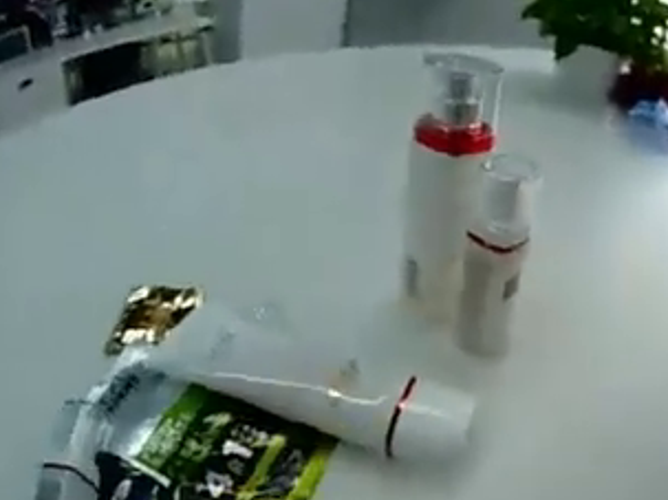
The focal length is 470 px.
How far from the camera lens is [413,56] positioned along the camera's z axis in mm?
1121

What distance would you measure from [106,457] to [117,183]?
0.366 metres

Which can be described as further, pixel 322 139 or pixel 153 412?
pixel 322 139

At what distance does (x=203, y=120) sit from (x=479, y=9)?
7.909 feet

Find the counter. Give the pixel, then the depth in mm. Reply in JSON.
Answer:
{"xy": [159, 208], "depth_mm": 453}

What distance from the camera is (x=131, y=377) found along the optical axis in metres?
0.269

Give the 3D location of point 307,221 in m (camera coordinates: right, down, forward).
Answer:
(-0.024, -0.025, 0.416)

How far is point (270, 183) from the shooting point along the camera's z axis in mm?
481

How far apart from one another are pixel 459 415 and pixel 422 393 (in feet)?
0.072

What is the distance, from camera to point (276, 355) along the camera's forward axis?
0.250m

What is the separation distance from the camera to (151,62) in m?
2.843

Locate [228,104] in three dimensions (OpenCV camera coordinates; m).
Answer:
(-0.188, -0.237, 0.739)

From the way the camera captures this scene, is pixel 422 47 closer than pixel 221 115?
No

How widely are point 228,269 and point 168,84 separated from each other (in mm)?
713

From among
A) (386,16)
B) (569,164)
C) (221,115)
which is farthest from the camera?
(386,16)

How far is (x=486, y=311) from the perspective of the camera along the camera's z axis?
255mm

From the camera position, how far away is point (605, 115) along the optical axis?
790 mm

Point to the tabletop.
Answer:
(76, 227)

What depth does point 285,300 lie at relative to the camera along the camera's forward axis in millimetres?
329
